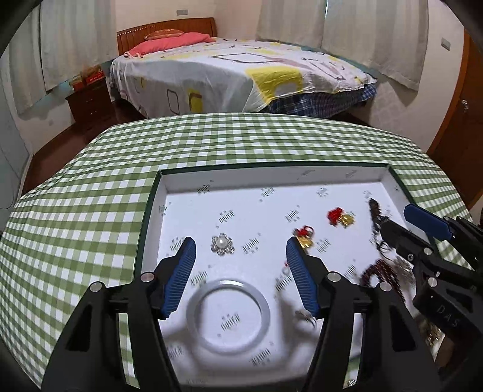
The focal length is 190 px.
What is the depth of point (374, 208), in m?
0.20
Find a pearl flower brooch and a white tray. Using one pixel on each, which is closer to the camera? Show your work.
Pearl flower brooch: at (222, 244), depth ≈ 17.7 cm
White tray: at (271, 178), depth ≈ 22.1 cm
Depths: 17.7 < 22.1
Answer: pearl flower brooch
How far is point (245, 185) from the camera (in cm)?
22.4
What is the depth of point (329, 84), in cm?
60.6
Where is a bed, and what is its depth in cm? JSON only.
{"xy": [241, 75], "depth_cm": 37.9}
